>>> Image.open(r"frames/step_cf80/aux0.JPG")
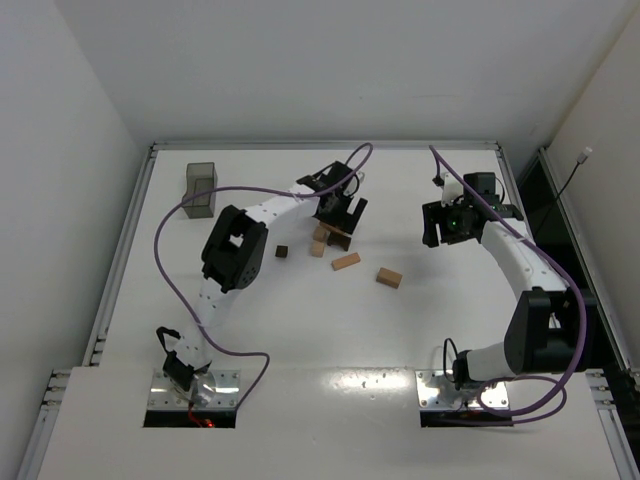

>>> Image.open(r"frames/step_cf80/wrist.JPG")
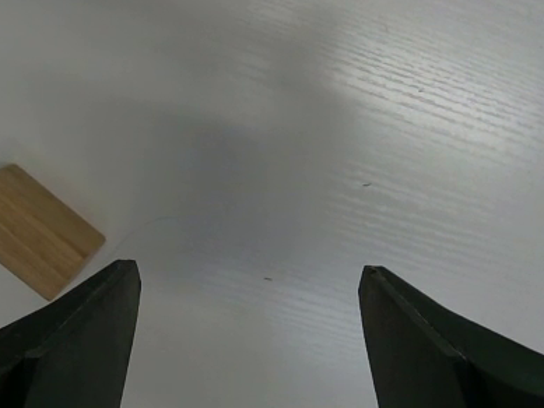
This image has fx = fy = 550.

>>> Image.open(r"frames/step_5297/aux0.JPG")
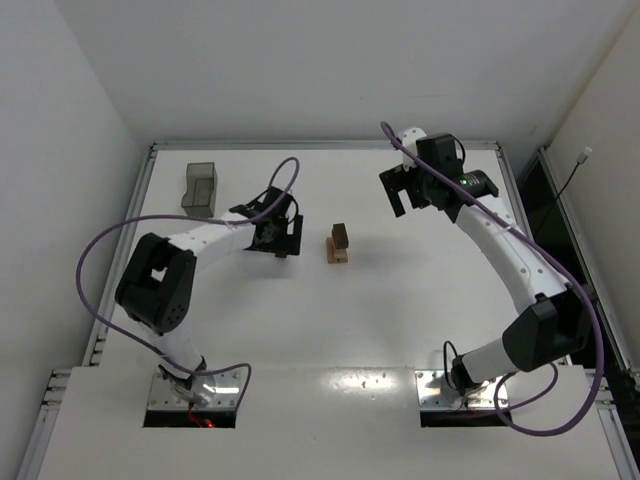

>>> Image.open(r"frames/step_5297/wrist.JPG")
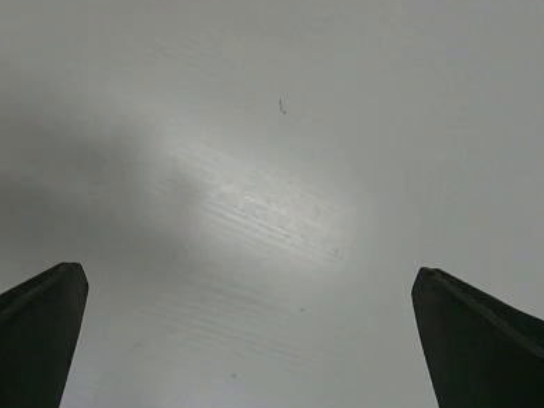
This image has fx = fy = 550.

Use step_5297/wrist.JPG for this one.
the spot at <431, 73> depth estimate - 405 millimetres.
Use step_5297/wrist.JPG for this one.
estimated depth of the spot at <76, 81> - 344 millimetres.
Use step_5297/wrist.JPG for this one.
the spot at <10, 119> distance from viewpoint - 336 millimetres.
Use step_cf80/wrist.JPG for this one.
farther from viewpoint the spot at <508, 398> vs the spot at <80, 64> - The spot at <80, 64>.
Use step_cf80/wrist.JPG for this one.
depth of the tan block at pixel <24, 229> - 244 millimetres.
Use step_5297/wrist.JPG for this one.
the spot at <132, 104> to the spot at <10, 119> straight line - 75 millimetres.
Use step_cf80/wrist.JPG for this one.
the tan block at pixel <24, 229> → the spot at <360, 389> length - 183 millimetres.
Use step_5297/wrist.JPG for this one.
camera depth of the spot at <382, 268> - 408 millimetres.
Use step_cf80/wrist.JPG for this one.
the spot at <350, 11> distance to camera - 238 millimetres.
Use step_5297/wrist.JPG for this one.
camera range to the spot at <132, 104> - 353 millimetres.
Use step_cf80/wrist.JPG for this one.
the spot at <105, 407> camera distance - 119 millimetres.
